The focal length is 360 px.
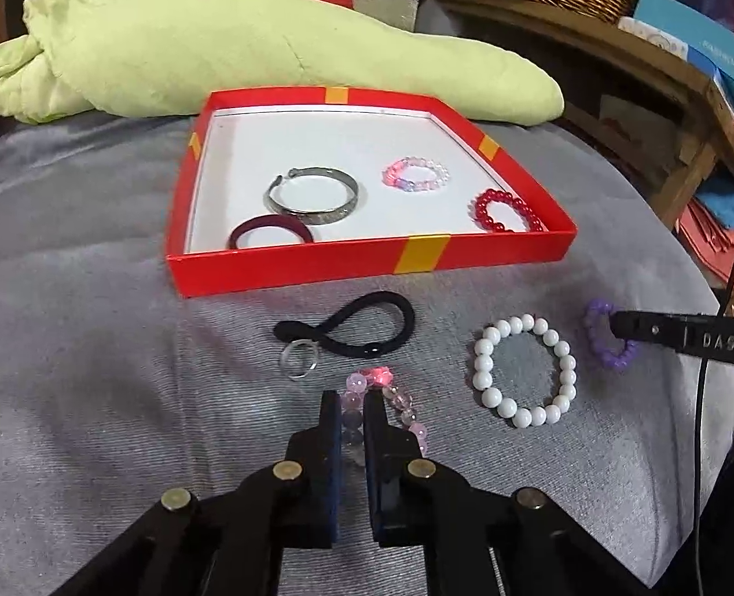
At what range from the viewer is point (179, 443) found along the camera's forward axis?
124 mm

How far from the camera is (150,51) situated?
0.252 meters

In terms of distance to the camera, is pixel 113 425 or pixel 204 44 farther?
pixel 204 44

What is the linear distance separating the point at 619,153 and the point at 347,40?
0.673 m

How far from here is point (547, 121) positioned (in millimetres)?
477

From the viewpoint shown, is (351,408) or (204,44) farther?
(204,44)

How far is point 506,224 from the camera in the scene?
0.255 metres

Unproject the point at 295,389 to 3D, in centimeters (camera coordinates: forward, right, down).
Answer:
(15.0, -3.1, 4.0)

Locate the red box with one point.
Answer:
[370, 266]

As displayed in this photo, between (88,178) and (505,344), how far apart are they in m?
0.369

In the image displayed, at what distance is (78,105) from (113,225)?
9.11 inches

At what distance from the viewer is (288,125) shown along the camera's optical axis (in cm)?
31.7

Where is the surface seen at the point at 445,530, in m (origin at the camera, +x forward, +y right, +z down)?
(0.056, 0.016, 0.044)

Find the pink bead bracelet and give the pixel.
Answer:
(397, 401)

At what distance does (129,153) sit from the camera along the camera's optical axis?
0.276 meters

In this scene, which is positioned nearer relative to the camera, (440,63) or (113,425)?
(113,425)

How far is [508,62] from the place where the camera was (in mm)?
407

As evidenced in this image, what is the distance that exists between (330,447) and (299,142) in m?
0.279

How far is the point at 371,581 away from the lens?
102mm
